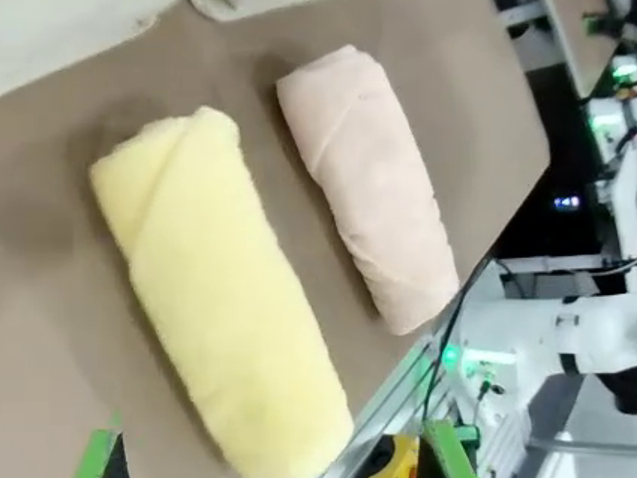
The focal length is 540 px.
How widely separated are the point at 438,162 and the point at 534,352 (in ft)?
1.155

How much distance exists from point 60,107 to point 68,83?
0.051ft

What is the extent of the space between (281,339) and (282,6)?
276mm

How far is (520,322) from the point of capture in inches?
29.71

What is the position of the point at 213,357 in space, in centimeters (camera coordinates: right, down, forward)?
(-5.3, 6.0, 26.7)

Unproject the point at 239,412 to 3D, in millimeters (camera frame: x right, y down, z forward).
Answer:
(-41, 91, 274)

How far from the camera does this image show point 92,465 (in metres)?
0.115

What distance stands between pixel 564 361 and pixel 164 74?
0.645 m

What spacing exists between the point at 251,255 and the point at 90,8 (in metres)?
0.141

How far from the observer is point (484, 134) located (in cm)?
64.2

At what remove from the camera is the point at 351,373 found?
41.7 cm

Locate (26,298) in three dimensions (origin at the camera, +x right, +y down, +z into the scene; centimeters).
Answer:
(-14.9, 2.9, 24.9)

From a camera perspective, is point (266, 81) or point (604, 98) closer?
point (266, 81)

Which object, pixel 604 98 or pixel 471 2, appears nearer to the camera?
pixel 471 2

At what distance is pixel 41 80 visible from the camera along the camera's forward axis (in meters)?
0.267

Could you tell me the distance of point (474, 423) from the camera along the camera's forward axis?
75.4 cm

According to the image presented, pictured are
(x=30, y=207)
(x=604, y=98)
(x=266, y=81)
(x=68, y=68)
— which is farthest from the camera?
(x=604, y=98)

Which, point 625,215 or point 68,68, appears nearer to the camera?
point 68,68

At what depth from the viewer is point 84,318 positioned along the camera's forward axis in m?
0.271

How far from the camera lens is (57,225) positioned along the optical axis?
26.6 centimetres

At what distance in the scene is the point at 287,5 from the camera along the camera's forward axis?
415 mm

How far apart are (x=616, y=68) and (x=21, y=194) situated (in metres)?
2.265

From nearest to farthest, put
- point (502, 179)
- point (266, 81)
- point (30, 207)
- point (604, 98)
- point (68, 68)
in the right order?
point (30, 207) < point (68, 68) < point (266, 81) < point (502, 179) < point (604, 98)
